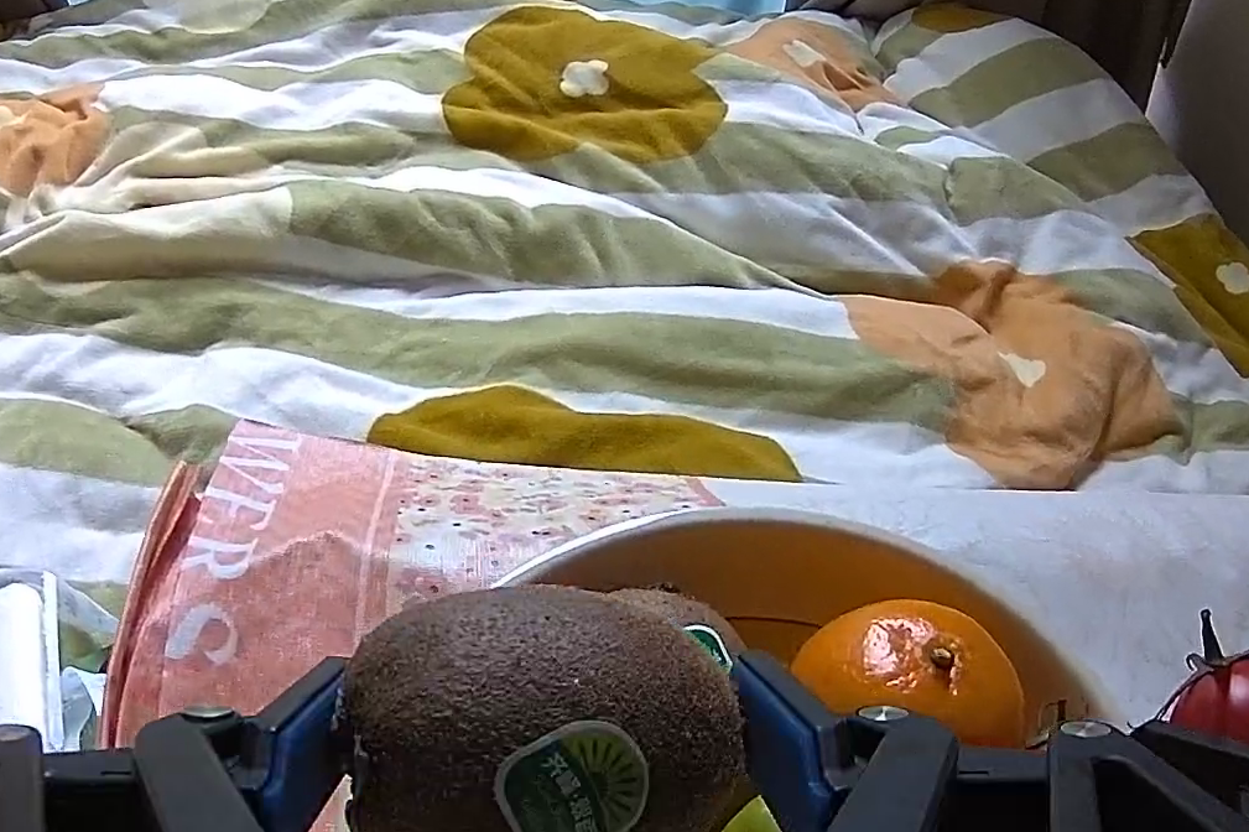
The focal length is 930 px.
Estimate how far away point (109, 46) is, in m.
0.940
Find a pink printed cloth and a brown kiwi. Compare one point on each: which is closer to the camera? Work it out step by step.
Pink printed cloth: at (312, 561), depth ≈ 26.6 cm
Brown kiwi: at (544, 743), depth ≈ 11.5 cm
Depths: 11.5 < 26.6
Closer: brown kiwi
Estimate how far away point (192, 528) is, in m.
0.273
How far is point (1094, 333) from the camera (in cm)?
65.5
